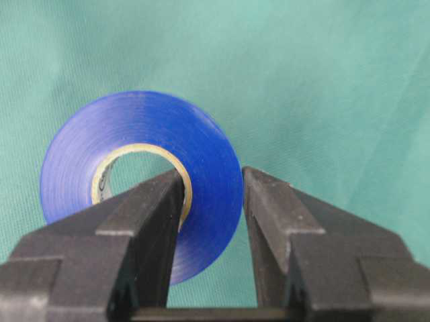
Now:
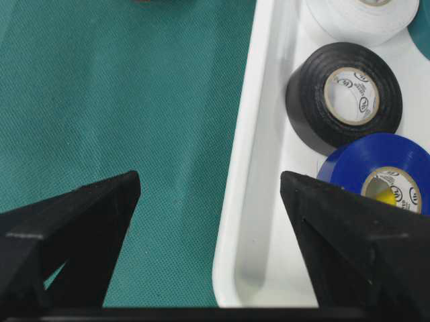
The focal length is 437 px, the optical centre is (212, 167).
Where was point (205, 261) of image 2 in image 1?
out of view
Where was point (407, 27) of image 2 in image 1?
out of view
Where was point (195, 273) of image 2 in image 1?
out of view
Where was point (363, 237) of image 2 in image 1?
on the gripper
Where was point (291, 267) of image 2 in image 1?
out of view
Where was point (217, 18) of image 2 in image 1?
out of view
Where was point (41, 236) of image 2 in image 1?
on the gripper
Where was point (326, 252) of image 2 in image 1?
on the gripper
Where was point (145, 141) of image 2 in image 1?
out of view
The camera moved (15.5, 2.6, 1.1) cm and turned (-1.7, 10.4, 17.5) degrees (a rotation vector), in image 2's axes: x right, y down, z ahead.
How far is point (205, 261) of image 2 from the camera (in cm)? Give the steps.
In image 1: out of view, so can't triangulate
Depth by eye ≈ 24.7 cm
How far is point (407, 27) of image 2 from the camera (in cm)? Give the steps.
In image 1: out of view, so can't triangulate
Depth by eye ≈ 31.1 cm
